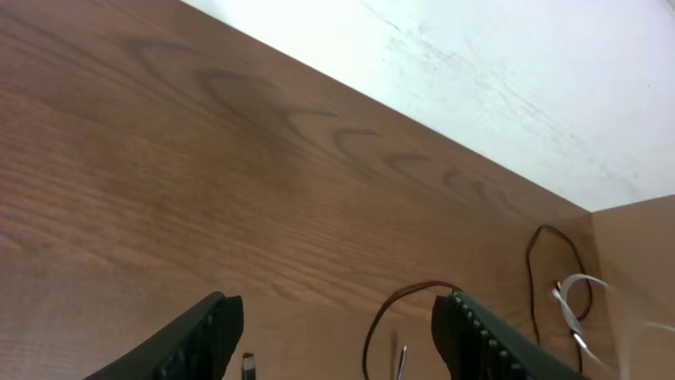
- does the white wall near (x=506, y=74) exceed 0.3 m in distance from the camera
Yes or no?
- Yes
- how much further back is the surface at (x=554, y=331) compared to the surface at (x=290, y=133)
Use meters.
- Roughly 0.190 m
- What is the distance between the camera and the surface at (x=185, y=154)? Use meters.
- Roughly 0.405 m
- What's the extra depth of the surface at (x=604, y=298) beyond the surface at (x=137, y=276)? Use meters.
- Roughly 0.477 m
- Check which of the surface at (x=602, y=31) and the surface at (x=533, y=194) is farther from the camera.
- The surface at (x=533, y=194)
- Not the pixel distance, the real one: how far is the surface at (x=137, y=276) from the white wall near (x=506, y=74)? Use meters.
- Roughly 0.555 m
- How long would a straight line from the surface at (x=604, y=298) to the surface at (x=185, y=154) be? Use meters.
- Roughly 0.975 m
